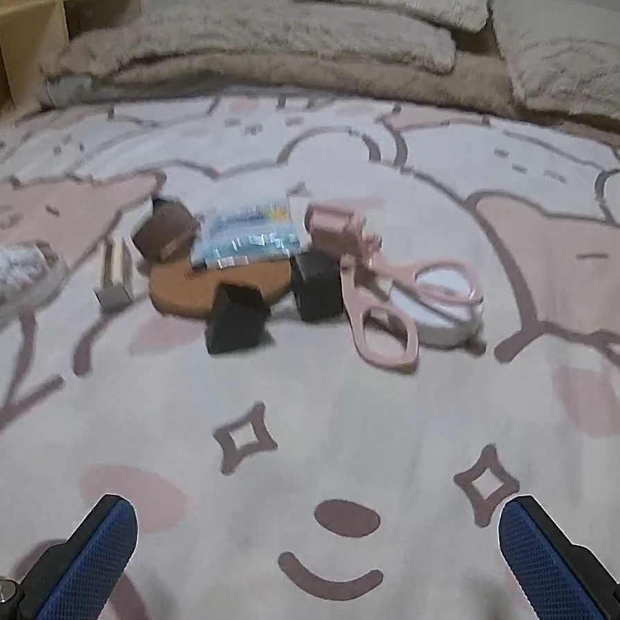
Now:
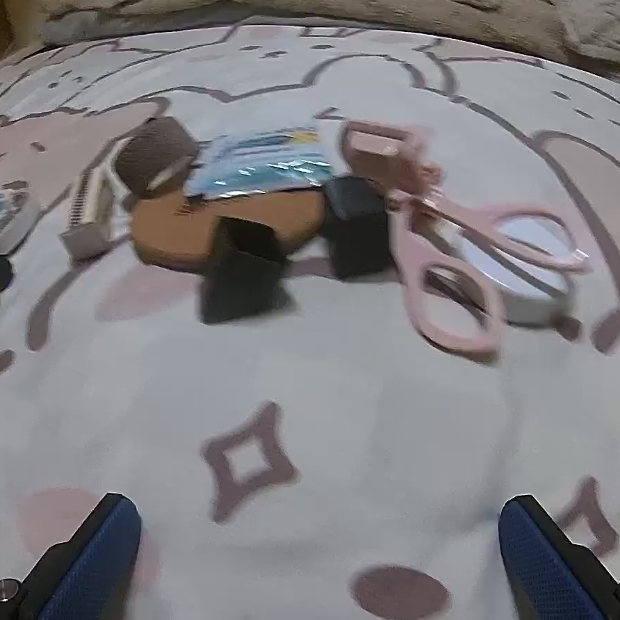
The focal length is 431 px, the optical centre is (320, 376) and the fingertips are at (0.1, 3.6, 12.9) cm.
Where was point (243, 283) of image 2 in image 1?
[237, 327]
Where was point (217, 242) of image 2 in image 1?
[217, 299]
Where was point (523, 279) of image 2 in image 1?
[437, 315]
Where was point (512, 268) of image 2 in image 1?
[429, 307]
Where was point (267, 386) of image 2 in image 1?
[257, 392]
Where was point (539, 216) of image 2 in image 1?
[449, 267]
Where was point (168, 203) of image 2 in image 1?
[178, 269]
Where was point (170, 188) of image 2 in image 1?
[178, 256]
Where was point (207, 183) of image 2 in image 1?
[206, 253]
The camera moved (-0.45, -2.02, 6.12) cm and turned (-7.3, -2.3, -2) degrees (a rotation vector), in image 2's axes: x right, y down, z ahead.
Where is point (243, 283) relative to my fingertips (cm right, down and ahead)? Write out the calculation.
Same point in image 1: (237, 327)
Lens distortion: small
With the camera's turn undone = (237, 327) rotated by (7.3, 2.3, 2) degrees = (256, 268)
Disparity in y = 268 − 283 = -15 px
Pixels from centre = 268 − 376 = -108 px
Depth = (focal length × move down − pixels from centre × move ahead) ÷ disparity = (431 × (-2.02) − (-108) × 6.12) ÷ (-15) = (-870.62 − (-660.96)) ÷ (-15) = -209.66 ÷ (-15) = 14.0 cm
Right of the camera = (x − centre x) × depth ÷ focal length = (243 − 320) × 14.0 ÷ 431 = -2.5 cm
Down from the camera = (y − centre y) × depth ÷ focal length = (283 − 376) × 14.0 ÷ 431 = -3.0 cm
Offset = (right, down, depth) − fingertips = (-2.5, -3.0, 14.0) − (0.1, 3.6, 12.9) = (-2.6, -6.6, 1.1) cm
If I closed now, would that point be between the fingertips? no
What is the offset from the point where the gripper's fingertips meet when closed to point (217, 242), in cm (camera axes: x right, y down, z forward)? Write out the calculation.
Same point in image 1: (217, 299)
Lens distortion: too large to triangulate
Depth by eye ≈ 13.6 cm
Right of the camera ≈ -3.5 cm
Down from the camera ≈ -4.5 cm
Offset = (right, down, depth) − fingertips = (-3.5, -4.5, 13.6) − (0.1, 3.6, 12.9) = (-3.6, -8.1, 0.7) cm
If I closed now, would that point be between the fingertips? no
